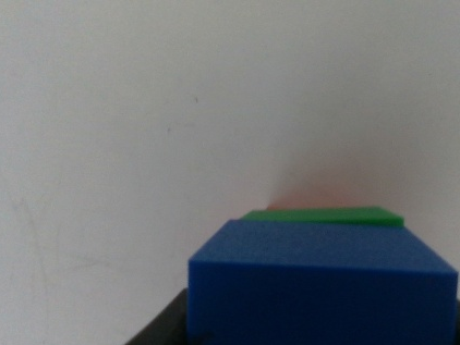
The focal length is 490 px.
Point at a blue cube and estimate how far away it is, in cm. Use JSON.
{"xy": [321, 316], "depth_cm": 9.6}
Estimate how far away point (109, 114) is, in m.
0.24
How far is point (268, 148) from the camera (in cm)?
24.0
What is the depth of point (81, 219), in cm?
24.0
